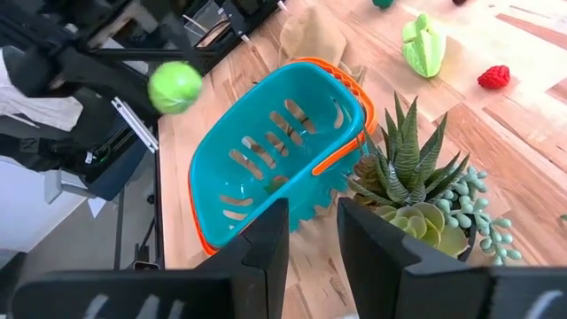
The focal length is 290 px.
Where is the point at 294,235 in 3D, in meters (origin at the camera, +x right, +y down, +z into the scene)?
(0.007, 0.093, 0.358)

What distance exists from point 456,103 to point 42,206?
12.018 feet

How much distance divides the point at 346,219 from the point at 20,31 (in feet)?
2.294

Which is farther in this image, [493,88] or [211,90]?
[211,90]

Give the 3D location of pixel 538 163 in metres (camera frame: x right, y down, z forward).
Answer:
(0.220, 0.003, 0.251)

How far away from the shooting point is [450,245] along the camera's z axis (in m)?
0.207

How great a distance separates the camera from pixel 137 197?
2.367 metres

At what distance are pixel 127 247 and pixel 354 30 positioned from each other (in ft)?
7.548

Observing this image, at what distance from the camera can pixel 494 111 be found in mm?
290

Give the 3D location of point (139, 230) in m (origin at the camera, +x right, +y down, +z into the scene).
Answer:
(-1.119, 0.528, 2.139)

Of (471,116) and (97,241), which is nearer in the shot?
(471,116)

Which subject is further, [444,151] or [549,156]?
[444,151]

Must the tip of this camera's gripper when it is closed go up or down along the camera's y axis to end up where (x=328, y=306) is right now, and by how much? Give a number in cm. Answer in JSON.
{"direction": "down", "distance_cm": 13.3}

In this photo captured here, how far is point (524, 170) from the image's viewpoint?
254 mm

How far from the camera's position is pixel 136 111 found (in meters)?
0.698

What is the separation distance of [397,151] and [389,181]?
0.086 feet

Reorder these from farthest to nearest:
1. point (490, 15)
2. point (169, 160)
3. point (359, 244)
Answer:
point (169, 160) → point (490, 15) → point (359, 244)

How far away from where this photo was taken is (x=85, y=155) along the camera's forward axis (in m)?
0.773

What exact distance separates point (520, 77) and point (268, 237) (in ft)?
1.117

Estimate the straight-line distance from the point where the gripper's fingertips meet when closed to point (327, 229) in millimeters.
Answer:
238

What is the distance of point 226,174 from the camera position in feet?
1.334

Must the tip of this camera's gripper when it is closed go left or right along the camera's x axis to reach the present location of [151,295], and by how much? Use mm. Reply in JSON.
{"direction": "left", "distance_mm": 28}

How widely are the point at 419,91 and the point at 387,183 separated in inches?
7.44

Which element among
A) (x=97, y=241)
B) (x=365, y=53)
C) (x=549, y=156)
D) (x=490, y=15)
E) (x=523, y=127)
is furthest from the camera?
(x=97, y=241)

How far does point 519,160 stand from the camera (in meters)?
0.259

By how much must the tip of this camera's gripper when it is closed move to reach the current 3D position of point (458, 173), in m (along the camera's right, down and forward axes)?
(0.108, -0.010, 0.091)

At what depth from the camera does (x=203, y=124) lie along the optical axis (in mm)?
597
